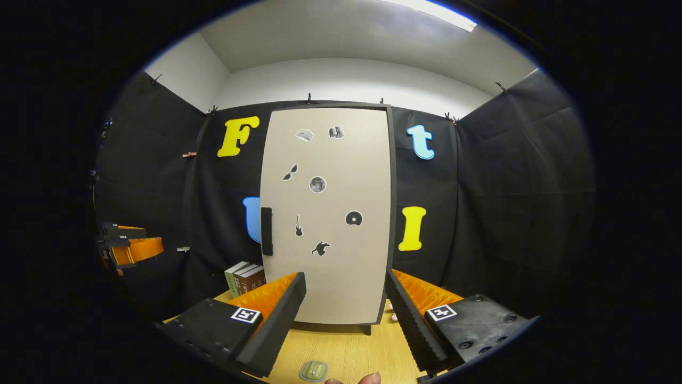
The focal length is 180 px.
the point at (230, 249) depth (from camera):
71cm
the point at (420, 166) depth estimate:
99cm
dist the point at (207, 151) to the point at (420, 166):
128cm
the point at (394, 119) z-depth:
101cm
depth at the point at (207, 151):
70cm
